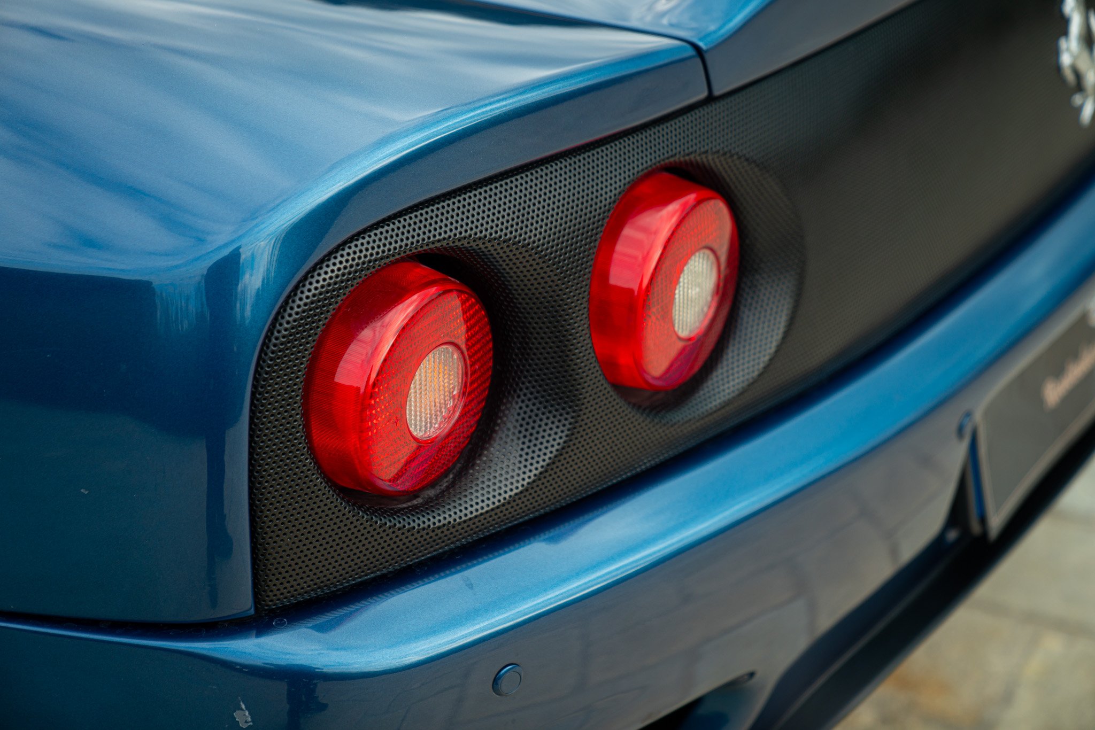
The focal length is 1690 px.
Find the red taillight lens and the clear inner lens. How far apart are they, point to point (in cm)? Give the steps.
Red taillight lens: pixel (398, 380), depth ≈ 103.0 cm
Clear inner lens: pixel (435, 392), depth ≈ 105.4 cm
Offset in the image plane ≈ 2.2 cm
Depth offset = 105.4 - 103.0 = 2.4 cm
Total distance = sqrt(offset in the image plane^2 + depth offset^2) = sqrt(2.2^2 + 2.4^2) = 3.3 cm
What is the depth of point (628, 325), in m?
1.106
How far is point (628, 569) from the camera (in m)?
1.105
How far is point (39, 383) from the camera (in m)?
1.001
